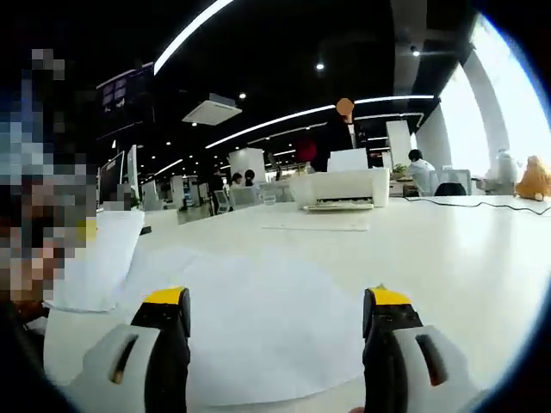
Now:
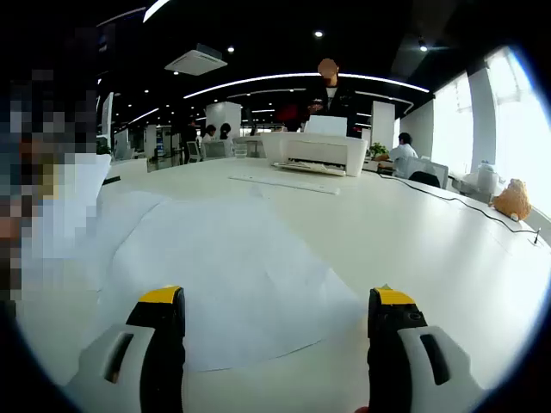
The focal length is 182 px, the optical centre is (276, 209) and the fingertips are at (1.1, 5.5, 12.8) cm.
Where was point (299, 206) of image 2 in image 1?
[333, 250]
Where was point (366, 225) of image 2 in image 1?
[399, 257]
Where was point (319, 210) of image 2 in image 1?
[353, 250]
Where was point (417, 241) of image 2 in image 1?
[450, 260]
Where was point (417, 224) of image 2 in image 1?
[448, 243]
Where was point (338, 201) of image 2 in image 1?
[369, 236]
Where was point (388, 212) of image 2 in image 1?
[419, 237]
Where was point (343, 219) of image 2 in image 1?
[377, 255]
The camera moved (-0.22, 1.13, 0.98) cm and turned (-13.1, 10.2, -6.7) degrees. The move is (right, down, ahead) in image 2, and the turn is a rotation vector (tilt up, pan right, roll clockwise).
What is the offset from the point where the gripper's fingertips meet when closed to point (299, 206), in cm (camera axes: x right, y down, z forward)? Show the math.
Same point in image 1: (333, 250)
Lens distortion: small
With the camera's turn undone = (333, 250) rotated by (13.1, -10.2, 6.7) degrees = (295, 211)
Parallax in y = 211 - 206 = 5 px, too small to triangulate
Estimated depth ≈ 30.5 cm
Right of the camera = (x - centre x) · depth / focal length = (299 - 276) · 30.5 / 182 = 3.9 cm
Down from the camera = (y - centre y) · depth / focal length = (206 - 209) · 30.5 / 182 = -0.5 cm
Offset = (right, down, depth) - fingertips = (3.9, -0.5, 30.5) - (1.1, 5.5, 12.8) = (2.8, -6.0, 17.7) cm
Between the fingers? no
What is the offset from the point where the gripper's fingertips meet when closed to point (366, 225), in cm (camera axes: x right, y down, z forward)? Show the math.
Same point in image 1: (399, 257)
Lens distortion: too large to triangulate
Estimated depth ≈ 24.0 cm
Right of the camera ≈ 13.1 cm
Down from the camera ≈ 2.4 cm
Offset = (right, down, depth) - fingertips = (13.1, 2.4, 24.0) - (1.1, 5.5, 12.8) = (12.0, -3.1, 11.2) cm
Between the fingers? no
